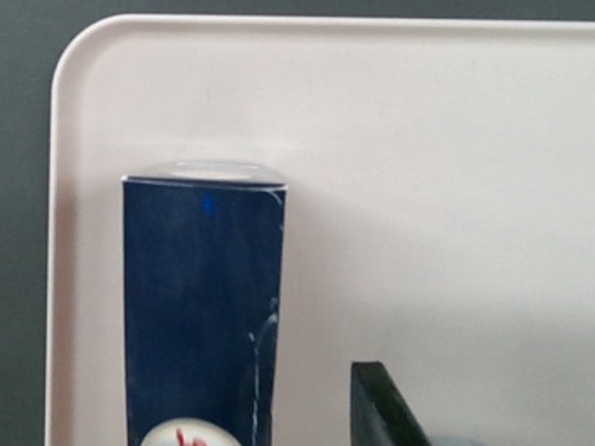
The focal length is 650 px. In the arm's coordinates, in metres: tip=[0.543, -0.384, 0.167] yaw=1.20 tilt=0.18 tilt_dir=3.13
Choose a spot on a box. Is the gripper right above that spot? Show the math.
Box: pixel (202, 332)
Going straight down, the gripper lands at: (173, 320)
Gap right in the picture ≈ 0.009 m
Gap up in the picture ≈ -0.003 m
Picture right, in the arm's axes = (cos(yaw), sin(yaw)) = (cos(1.20), sin(1.20)) = (0.362, 0.932)
Picture up, in the arm's axes = (-sin(yaw), cos(yaw)) = (-0.932, 0.362)
Move = gap right × picture right + gap up × picture up = 0.009 × (0.362, 0.932) + (-0.003) × (-0.932, 0.362) = (0.006, 0.007) m
Target = tip + move = (0.543, -0.384) + (0.006, 0.007) = (0.549, -0.377) m
Distance to move = √(0.006² + 0.007²) = 0.009 m
Lined up (within 0.02 m)? 0.009 < 0.02, so yes
